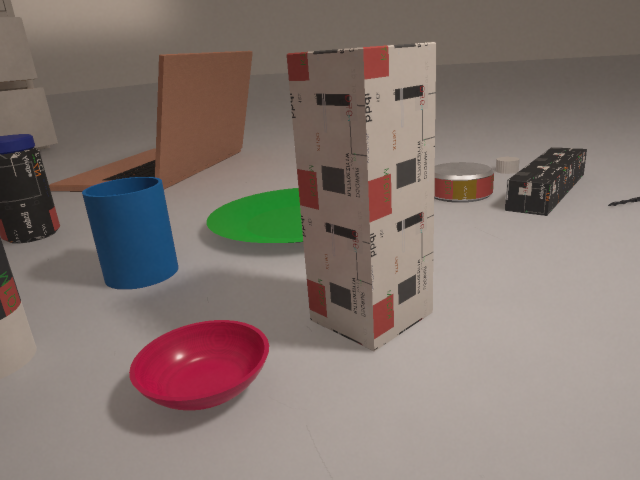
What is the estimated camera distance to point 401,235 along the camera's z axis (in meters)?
0.32

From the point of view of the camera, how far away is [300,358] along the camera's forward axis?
1.078 ft

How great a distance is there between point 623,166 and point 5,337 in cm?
79.7

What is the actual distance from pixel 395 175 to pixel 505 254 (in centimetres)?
21.2

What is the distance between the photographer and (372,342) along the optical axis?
327 mm

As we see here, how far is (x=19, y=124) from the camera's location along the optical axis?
1.19 metres

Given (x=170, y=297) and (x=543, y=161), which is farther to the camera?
(x=543, y=161)

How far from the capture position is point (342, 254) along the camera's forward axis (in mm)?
323

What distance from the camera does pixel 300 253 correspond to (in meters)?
0.50

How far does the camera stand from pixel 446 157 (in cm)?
87.3

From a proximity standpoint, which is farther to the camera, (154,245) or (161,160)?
(161,160)

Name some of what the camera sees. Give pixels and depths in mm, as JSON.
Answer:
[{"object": "can", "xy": [463, 182], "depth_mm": 608}, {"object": "box", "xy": [366, 185], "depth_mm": 288}]

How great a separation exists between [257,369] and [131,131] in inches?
57.11

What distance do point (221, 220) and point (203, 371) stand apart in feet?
0.95

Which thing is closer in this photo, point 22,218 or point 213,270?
point 213,270

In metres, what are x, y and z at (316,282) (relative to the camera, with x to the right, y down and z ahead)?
(-0.003, 0.031, 0.353)

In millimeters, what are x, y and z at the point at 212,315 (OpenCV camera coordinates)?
(-87, 61, 393)

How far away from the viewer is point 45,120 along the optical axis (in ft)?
4.06
